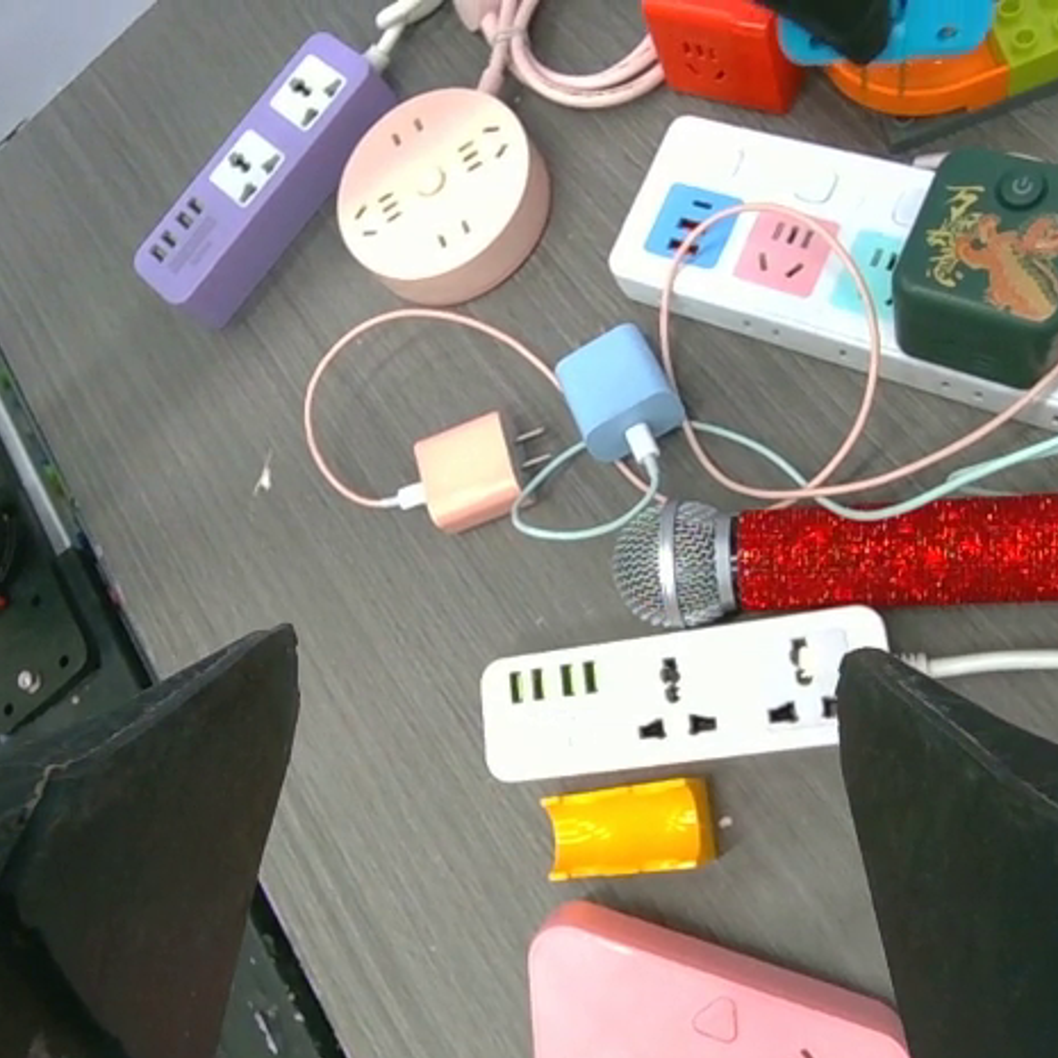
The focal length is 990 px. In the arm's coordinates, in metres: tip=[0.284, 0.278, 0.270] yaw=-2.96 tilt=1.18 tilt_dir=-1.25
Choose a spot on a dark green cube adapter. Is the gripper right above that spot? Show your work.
Dark green cube adapter: at (997, 274)
Spot straight below the gripper: (774, 762)
Gap right in the picture ≈ 0.089 m
Gap up in the picture ≈ 0.144 m
Picture right, in the arm's axes = (cos(yaw), sin(yaw)) = (cos(-2.96), sin(-2.96)) = (-0.984, -0.181)
Picture up, in the arm's axes = (-sin(yaw), cos(yaw)) = (0.181, -0.984)
Move = gap right × picture right + gap up × picture up = 0.089 × (-0.984, -0.181) + 0.144 × (0.181, -0.984) = (-0.062, -0.158) m
New position = tip + move = (0.284, 0.278) + (-0.062, -0.158) = (0.222, 0.120) m
Length of the move = √((-0.062)² + (-0.158)²) = 0.170 m
Lined up (within 0.02 m)? 0.170 ≥ 0.02, so no
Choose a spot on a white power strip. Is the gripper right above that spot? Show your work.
White power strip: at (715, 692)
Spot straight below the gripper: (774, 762)
Gap right in the picture ≈ -0.017 m
Gap up in the picture ≈ 0.023 m
Picture right, in the arm's axes = (cos(yaw), sin(yaw)) = (cos(-2.96), sin(-2.96)) = (-0.984, -0.181)
Picture up, in the arm's axes = (-sin(yaw), cos(yaw)) = (0.181, -0.984)
Move = gap right × picture right + gap up × picture up = -0.017 × (-0.984, -0.181) + 0.023 × (0.181, -0.984) = (0.021, -0.020) m
New position = tip + move = (0.284, 0.278) + (0.021, -0.020) = (0.305, 0.258) m
Length of the move = √(0.021² + (-0.020)²) = 0.029 m
Lined up (within 0.02 m)? 0.029 ≥ 0.02, so no
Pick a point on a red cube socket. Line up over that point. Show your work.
Red cube socket: at (715, 58)
Spot straight below the gripper: (774, 762)
Gap right in the picture ≈ -0.006 m
Gap up in the picture ≈ 0.295 m
Picture right, in the arm's axes = (cos(yaw), sin(yaw)) = (cos(-2.96), sin(-2.96)) = (-0.984, -0.181)
Picture up, in the arm's axes = (-sin(yaw), cos(yaw)) = (0.181, -0.984)
Move = gap right × picture right + gap up × picture up = -0.006 × (-0.984, -0.181) + 0.295 × (0.181, -0.984) = (0.059, -0.289) m
New position = tip + move = (0.284, 0.278) + (0.059, -0.289) = (0.343, -0.011) m
Length of the move = √(0.059² + (-0.289)²) = 0.295 m
Lined up already (within 0.02 m)? 0.295 ≥ 0.02, so no
